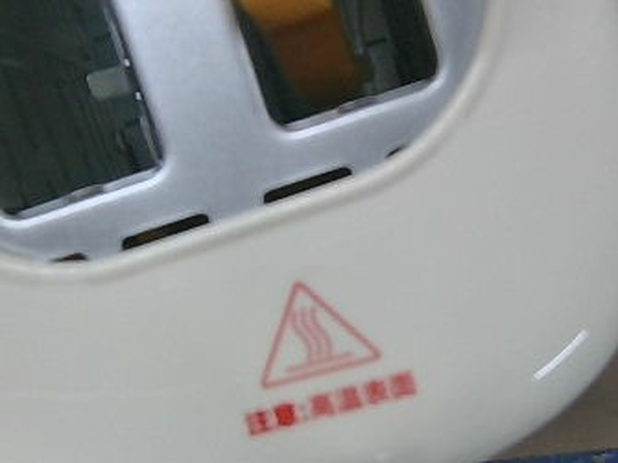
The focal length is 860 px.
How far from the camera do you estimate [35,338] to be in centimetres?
12.2

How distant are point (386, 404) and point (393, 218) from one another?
0.026 metres

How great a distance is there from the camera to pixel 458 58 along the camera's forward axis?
0.121m

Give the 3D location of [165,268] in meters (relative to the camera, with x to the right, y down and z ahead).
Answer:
(-0.020, 0.005, 0.121)

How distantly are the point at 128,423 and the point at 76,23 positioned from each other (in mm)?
87

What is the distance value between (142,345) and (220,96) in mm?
37

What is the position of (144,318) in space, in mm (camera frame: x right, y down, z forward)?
(-23, 12, 121)

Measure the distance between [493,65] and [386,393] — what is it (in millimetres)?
48

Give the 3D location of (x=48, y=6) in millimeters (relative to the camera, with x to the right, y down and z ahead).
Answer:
(-49, -42, 169)

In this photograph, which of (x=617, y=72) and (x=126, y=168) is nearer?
(x=617, y=72)

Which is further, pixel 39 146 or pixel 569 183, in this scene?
pixel 39 146

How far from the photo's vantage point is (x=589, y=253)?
4.74 inches

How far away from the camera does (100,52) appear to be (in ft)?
0.570

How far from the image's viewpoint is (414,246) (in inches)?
4.69

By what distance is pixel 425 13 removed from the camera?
0.403 feet

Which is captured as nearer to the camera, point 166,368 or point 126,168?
point 166,368

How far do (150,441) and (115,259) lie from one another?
1.04 inches

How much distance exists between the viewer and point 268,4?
124 millimetres

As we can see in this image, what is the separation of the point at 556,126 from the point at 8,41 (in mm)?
93

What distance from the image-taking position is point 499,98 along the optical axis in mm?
119

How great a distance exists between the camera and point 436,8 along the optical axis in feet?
0.398
